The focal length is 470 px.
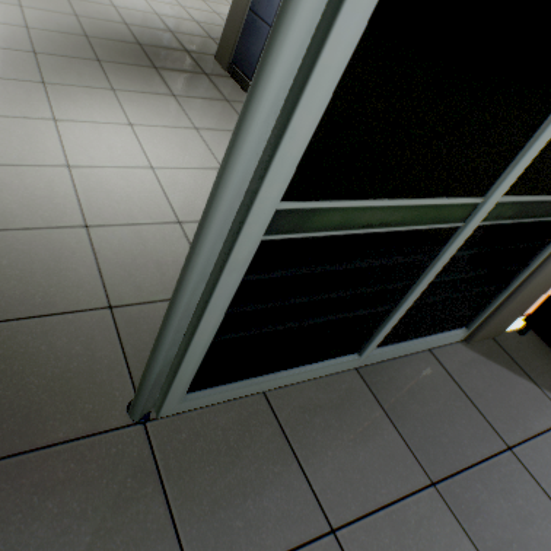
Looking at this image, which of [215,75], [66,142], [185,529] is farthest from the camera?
[215,75]

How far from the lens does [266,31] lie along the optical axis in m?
3.74

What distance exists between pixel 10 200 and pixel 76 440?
1.22 m

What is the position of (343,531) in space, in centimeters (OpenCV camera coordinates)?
(20, 82, 172)

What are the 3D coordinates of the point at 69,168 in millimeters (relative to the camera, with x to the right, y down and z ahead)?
(-1146, -591, 2404)

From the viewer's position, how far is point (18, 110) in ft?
8.49

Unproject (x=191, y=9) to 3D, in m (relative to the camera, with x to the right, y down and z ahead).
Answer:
(-1.05, -3.36, 5.38)

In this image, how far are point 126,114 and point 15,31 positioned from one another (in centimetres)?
138

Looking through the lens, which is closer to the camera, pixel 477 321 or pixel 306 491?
pixel 306 491

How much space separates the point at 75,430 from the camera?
1544 mm

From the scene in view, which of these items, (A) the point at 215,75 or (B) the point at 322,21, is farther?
(A) the point at 215,75

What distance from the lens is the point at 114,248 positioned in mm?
2142

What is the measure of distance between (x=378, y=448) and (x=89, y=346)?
1.18 metres

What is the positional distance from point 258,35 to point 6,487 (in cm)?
371

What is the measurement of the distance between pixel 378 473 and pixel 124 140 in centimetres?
223

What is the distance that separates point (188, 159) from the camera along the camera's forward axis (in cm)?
292

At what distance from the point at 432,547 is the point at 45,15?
15.0 feet

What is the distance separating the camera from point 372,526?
1.78 metres

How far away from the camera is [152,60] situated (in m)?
3.83

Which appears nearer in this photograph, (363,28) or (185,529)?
(363,28)

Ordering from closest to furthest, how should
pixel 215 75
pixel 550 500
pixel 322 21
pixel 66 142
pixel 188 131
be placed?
pixel 322 21 < pixel 550 500 < pixel 66 142 < pixel 188 131 < pixel 215 75

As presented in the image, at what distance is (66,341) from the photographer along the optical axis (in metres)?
1.73

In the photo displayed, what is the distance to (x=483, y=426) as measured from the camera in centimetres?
232
